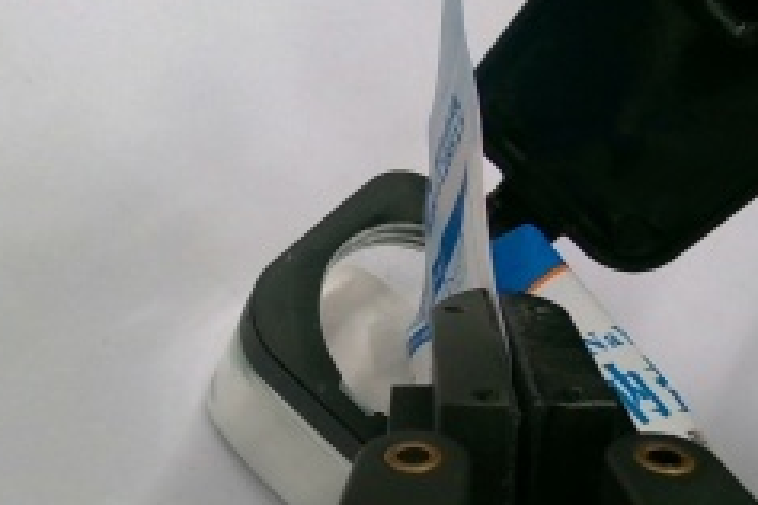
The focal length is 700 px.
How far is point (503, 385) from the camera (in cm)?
8.7
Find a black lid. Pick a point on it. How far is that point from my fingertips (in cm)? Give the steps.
Where the fingertips would meet: pixel (487, 351), depth ≈ 11.2 cm
Black lid: pixel (657, 100), depth ≈ 16.7 cm
Ahead = object depth - fingertip depth = 16.7 - 11.2 = 5.5 cm
Right of the fingertips ≈ 4.6 cm
Down from the fingertips ≈ -6.0 cm
Straight-line distance = sqrt(ahead^2 + right^2 + down^2) = sqrt(5.5^2 + 4.6^2 + (-6.0)^2) = 9.3 cm
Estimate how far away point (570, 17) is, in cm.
16.7
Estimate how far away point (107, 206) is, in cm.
23.7
